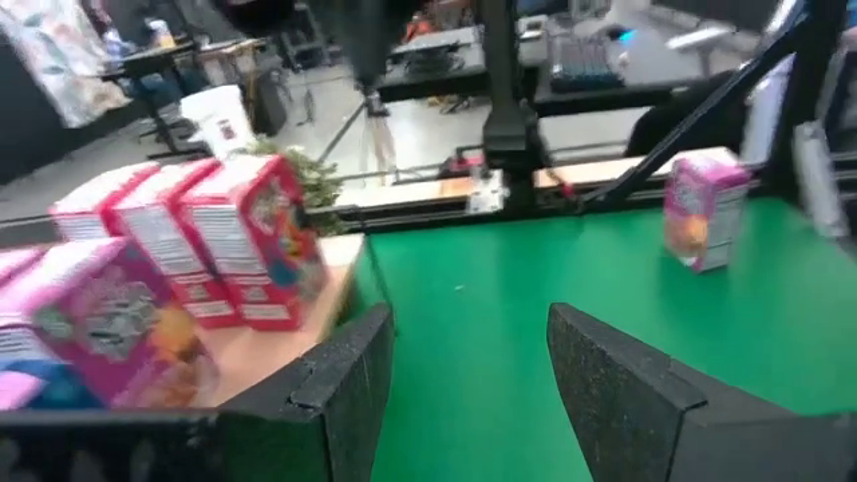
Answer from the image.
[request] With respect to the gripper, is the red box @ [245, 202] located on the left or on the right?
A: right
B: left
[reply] B
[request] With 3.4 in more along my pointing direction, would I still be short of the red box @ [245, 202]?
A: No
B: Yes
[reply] B
